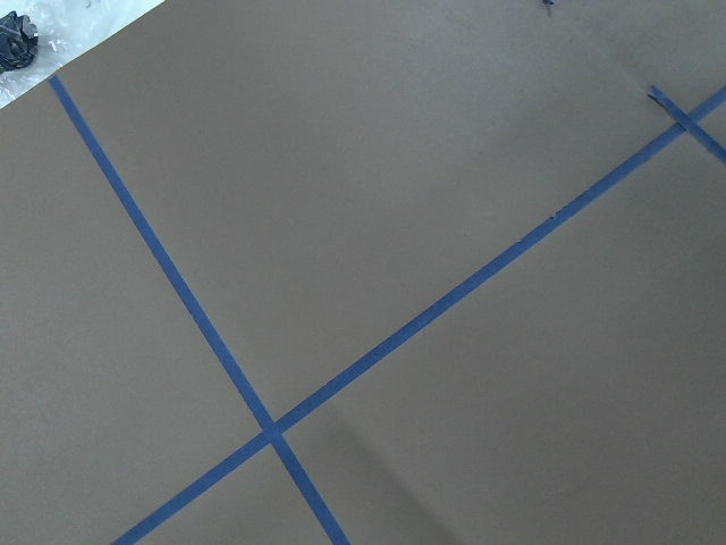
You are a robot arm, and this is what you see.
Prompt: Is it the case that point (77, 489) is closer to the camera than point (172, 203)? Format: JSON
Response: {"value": true}

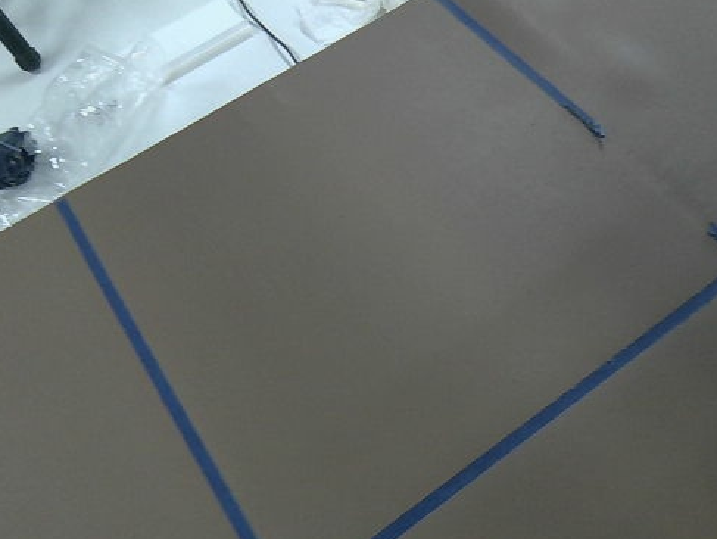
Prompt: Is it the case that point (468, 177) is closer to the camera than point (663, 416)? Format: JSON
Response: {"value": false}

